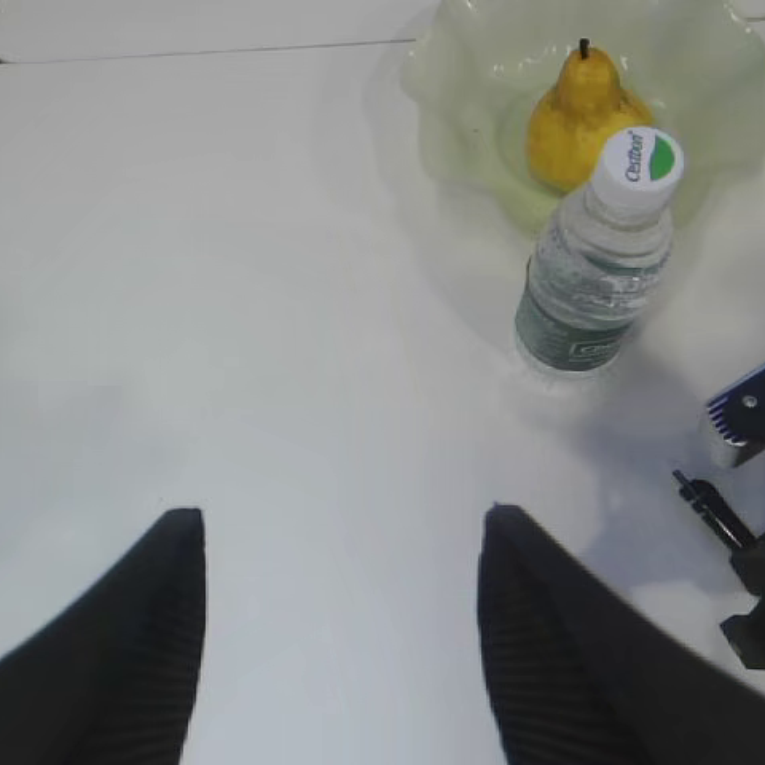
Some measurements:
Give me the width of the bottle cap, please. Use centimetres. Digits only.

2.9

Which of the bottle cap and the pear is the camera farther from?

pear

